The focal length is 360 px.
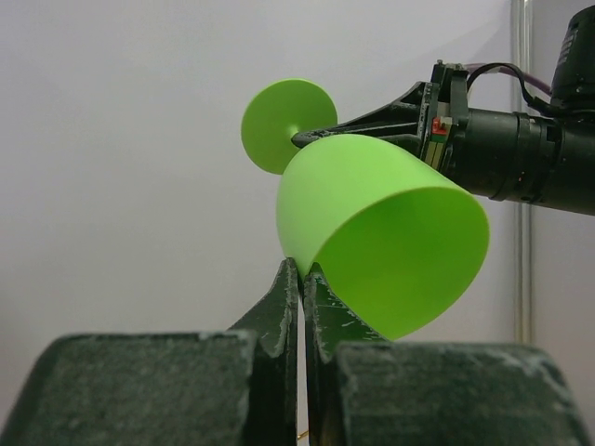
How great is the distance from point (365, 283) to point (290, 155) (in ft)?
0.416

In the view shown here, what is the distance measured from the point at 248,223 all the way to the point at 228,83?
0.239m

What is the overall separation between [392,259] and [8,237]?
554 mm

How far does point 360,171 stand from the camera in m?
0.144

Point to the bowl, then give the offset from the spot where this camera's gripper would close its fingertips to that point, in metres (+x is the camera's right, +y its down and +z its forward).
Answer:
(382, 232), offset (0.041, -0.014, 0.043)

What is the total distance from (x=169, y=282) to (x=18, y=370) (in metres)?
0.235

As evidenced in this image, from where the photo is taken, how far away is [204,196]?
0.601m

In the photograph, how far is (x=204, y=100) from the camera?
0.594m

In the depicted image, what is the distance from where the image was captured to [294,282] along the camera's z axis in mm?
118

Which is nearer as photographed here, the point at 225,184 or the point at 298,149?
the point at 298,149

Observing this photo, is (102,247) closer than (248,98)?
Yes

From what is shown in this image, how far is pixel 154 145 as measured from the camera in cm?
56.9

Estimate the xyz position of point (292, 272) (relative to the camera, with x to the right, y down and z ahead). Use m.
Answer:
(-0.004, 0.018, 0.130)

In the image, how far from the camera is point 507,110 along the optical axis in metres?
0.839

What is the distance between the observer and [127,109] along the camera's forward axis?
552mm

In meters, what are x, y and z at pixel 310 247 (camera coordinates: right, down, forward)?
(0.003, 0.009, 0.132)

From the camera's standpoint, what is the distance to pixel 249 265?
2.079ft

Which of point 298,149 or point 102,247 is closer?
point 298,149
